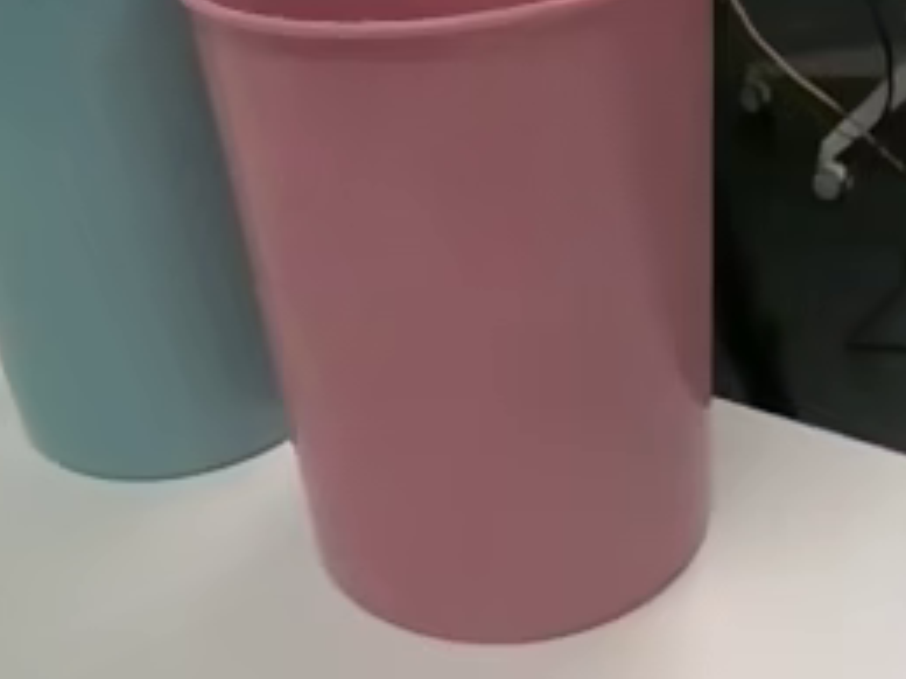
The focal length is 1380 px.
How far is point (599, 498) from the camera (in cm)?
43.6
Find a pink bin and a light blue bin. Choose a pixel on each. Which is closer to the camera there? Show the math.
Pink bin: pixel (473, 253), depth: about 38.0 cm
Light blue bin: pixel (64, 169), depth: about 48.7 cm
Comparison: 38.0 < 48.7
Answer: pink bin
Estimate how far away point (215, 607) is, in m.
0.494
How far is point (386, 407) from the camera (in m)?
0.418
